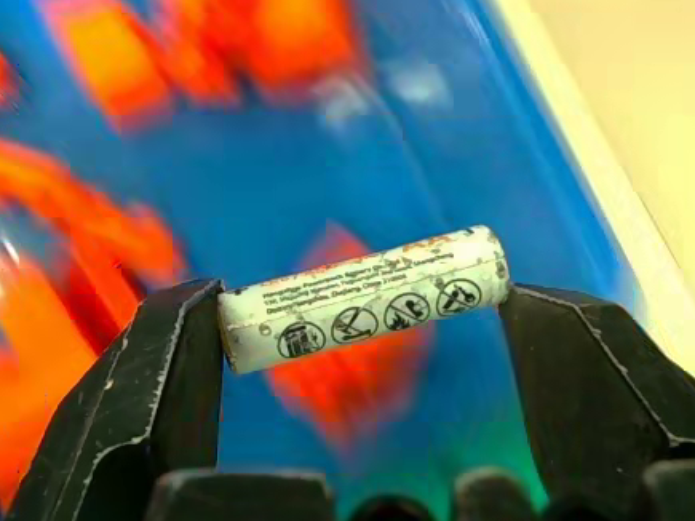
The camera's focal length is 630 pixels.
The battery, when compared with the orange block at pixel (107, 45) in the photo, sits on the right.
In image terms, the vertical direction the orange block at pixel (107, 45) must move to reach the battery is down.
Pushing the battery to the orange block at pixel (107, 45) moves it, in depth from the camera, farther
